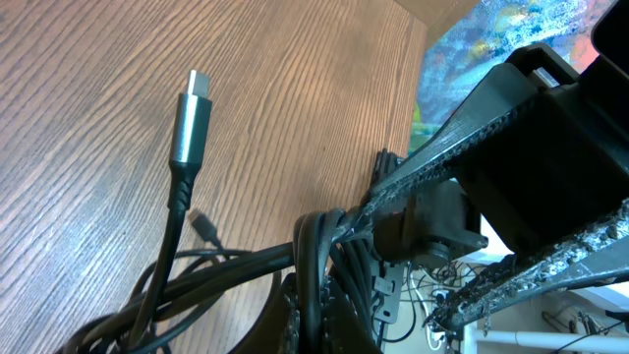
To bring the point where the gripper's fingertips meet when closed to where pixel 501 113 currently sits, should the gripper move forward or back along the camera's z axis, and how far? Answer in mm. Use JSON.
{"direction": "forward", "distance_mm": 26}

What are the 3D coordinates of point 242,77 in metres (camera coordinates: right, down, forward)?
(-0.105, -0.144, 0.458)

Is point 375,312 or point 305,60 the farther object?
point 305,60

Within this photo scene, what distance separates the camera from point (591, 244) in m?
0.103

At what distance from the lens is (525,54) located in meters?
0.137

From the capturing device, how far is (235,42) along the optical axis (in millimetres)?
473

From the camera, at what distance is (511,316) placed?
1.712 metres

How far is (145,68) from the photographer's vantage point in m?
0.397

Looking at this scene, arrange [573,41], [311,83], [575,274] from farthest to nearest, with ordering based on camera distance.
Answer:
1. [573,41]
2. [311,83]
3. [575,274]

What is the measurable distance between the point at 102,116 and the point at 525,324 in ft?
7.037

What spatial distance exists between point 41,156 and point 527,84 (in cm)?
40.7

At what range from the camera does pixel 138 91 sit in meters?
0.383

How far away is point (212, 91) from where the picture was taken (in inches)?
16.87

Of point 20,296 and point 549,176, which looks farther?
point 20,296

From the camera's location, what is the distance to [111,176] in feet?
1.113

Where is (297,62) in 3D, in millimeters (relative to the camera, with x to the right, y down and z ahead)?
(-30, -186, 516)

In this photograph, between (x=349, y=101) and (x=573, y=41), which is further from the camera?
(x=573, y=41)

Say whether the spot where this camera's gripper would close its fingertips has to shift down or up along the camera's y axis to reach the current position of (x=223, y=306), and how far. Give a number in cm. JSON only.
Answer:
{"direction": "down", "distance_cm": 10.6}

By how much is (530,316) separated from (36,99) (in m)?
2.255

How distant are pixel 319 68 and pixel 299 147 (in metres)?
0.159

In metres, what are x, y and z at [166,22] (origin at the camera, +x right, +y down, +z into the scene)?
(-0.203, -0.212, 0.432)

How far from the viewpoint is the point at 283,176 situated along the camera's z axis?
1.424 feet

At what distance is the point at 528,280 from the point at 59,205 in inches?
15.01

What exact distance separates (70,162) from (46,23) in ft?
0.569

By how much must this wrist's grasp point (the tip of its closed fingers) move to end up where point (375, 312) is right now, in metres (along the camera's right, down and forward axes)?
(0.075, 0.131, 0.296)

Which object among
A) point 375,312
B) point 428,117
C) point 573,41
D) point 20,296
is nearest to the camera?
point 20,296

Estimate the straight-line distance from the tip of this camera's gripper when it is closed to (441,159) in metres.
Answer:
0.069
